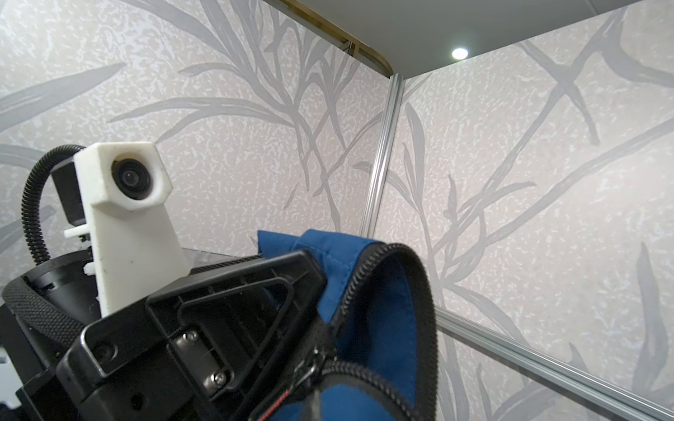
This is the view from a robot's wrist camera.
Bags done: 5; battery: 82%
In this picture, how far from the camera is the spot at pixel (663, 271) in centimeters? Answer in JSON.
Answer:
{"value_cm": 43.7}
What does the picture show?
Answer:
A black robotic device with a camera in a white mount and a blue zippered fabric item, in front of walls with a grey leaf pattern.
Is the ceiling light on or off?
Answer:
The ceiling light is on.
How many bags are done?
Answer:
5 bags
